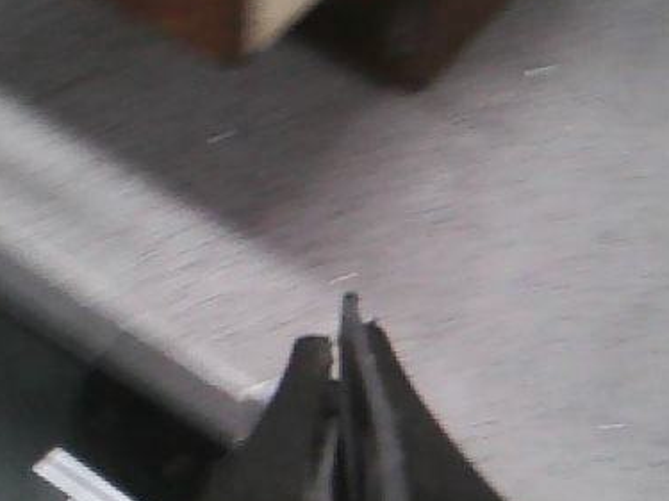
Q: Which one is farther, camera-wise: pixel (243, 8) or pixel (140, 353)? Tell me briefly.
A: The farther one is pixel (140, 353).
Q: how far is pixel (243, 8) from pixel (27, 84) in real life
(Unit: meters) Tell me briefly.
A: Estimated: 0.197 m.
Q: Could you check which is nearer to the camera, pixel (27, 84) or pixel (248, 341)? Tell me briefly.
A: Closer: pixel (248, 341)
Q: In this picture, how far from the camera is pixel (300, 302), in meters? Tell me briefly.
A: It's 0.346 m away.
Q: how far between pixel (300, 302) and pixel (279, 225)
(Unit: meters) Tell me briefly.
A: Around 0.039 m, point to point.
